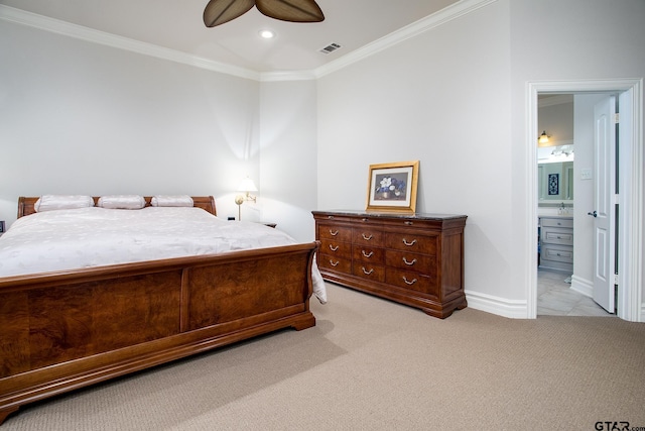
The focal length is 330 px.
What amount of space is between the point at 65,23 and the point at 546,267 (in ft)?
22.6

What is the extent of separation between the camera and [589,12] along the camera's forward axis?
279cm

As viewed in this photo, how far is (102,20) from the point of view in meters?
3.51

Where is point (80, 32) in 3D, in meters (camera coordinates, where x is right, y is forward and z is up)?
(-2.67, 3.67, 2.01)

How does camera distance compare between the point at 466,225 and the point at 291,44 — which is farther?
the point at 291,44

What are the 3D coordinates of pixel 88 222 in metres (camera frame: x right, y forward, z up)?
(-1.98, 2.81, -0.06)

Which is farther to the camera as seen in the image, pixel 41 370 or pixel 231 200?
pixel 231 200

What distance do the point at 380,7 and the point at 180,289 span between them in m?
3.13

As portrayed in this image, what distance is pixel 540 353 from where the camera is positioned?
2.27m

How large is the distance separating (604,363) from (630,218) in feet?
4.56

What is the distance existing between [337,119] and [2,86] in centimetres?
365

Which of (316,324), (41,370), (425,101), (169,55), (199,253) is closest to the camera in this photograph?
(41,370)

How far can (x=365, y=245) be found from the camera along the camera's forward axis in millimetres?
3631

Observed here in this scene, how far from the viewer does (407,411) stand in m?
1.66

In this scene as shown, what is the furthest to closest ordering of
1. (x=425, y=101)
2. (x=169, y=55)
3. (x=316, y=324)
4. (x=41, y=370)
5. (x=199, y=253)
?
(x=169, y=55) > (x=425, y=101) > (x=316, y=324) > (x=199, y=253) > (x=41, y=370)

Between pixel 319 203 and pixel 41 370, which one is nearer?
pixel 41 370

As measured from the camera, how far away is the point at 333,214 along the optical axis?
3947 mm

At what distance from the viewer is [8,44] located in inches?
132

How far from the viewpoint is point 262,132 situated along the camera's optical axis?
5.09 meters

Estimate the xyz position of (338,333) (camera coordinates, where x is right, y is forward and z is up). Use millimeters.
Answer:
(123, 2621, -929)

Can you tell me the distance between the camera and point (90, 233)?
2.19m

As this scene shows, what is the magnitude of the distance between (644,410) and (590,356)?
0.61 meters

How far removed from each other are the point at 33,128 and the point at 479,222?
15.2 feet
